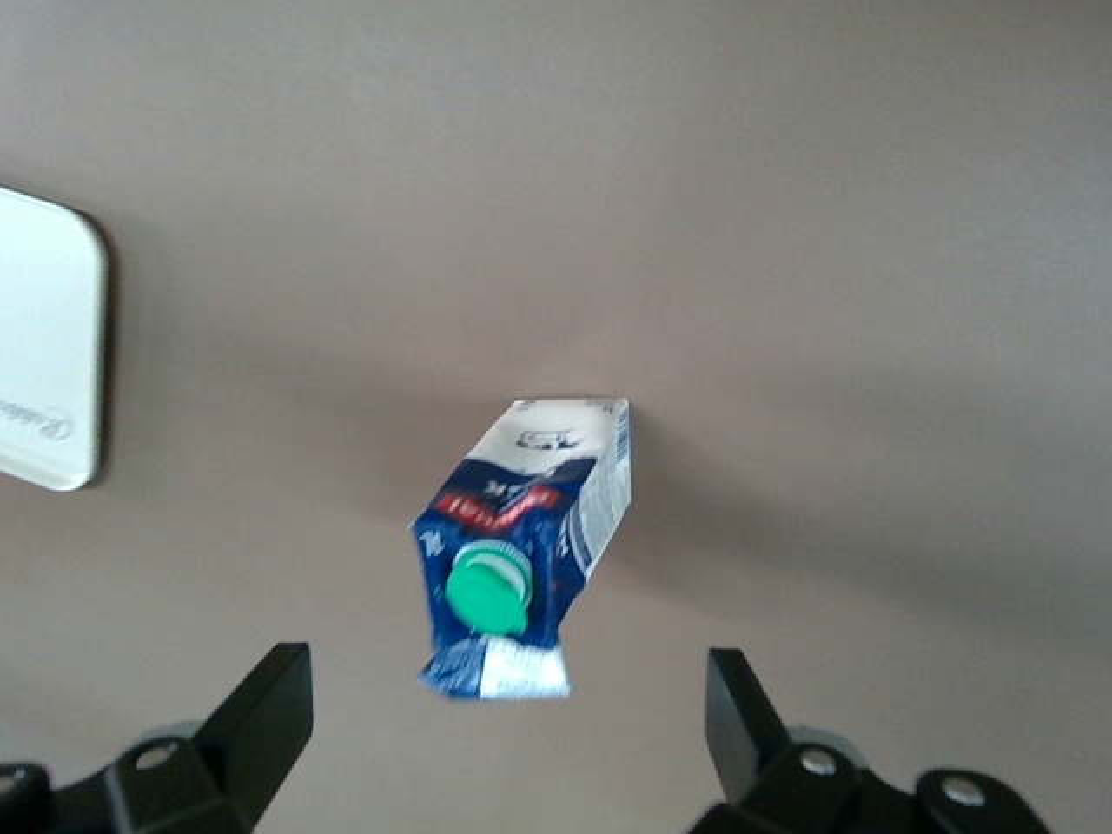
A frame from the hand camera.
**Question:** What's the green cap's width?
**Answer:** Roughly 31 mm.

